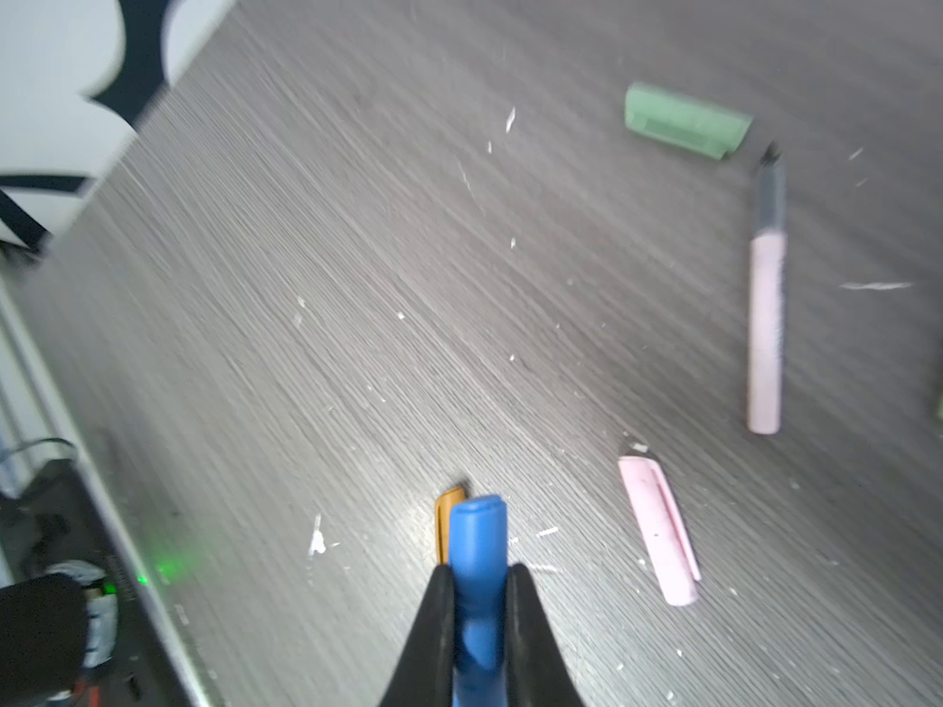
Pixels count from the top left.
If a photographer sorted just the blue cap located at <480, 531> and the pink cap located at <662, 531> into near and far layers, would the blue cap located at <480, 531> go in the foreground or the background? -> the foreground
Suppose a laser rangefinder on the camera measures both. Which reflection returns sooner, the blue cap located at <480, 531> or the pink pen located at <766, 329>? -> the blue cap
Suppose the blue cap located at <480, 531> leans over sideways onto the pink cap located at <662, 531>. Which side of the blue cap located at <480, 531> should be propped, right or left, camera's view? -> right
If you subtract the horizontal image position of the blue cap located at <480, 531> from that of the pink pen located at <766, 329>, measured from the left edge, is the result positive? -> yes
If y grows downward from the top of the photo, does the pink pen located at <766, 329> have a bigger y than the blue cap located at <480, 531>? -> no
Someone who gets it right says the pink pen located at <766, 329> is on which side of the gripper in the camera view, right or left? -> right
